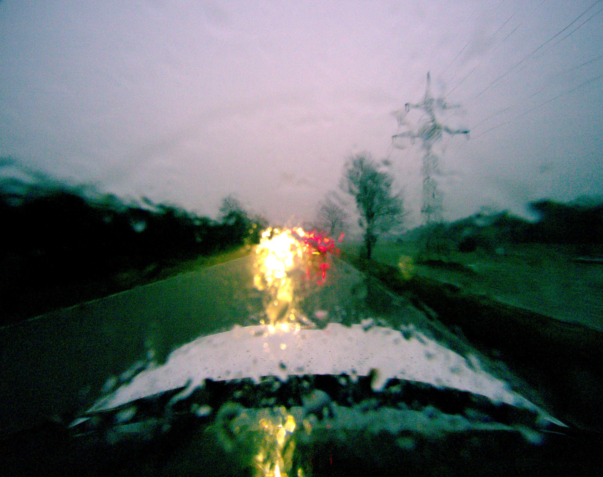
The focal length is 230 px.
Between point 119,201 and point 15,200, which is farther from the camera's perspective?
point 119,201

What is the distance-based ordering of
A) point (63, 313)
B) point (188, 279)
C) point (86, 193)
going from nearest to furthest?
point (63, 313)
point (188, 279)
point (86, 193)

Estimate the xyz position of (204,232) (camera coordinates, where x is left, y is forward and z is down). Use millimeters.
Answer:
(11188, 24825, -524)

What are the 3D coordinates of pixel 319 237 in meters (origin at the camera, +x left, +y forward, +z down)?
(-1.00, 15.95, 0.01)

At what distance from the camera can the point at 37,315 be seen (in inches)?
184

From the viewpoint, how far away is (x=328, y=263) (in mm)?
15998

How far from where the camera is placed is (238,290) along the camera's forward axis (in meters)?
6.74

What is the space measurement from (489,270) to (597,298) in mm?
16088

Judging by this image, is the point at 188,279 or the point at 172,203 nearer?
the point at 188,279

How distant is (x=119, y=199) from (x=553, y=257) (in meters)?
71.8

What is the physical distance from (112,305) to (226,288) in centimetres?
269

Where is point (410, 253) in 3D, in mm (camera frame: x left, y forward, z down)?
(-3500, 7545, 531)

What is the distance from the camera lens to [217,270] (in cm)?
1114

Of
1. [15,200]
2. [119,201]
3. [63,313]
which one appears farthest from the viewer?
[119,201]

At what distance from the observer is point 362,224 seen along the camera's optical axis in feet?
88.9

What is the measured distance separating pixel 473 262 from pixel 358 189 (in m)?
31.7

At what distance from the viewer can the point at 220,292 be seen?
649 cm

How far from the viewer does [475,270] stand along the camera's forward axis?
32.1 meters

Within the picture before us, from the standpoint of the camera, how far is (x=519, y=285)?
22.0 meters

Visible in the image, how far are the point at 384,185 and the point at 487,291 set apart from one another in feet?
41.8

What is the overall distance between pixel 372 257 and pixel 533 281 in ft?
54.9

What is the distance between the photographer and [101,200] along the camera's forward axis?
16.0m

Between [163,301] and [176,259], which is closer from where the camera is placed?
[163,301]
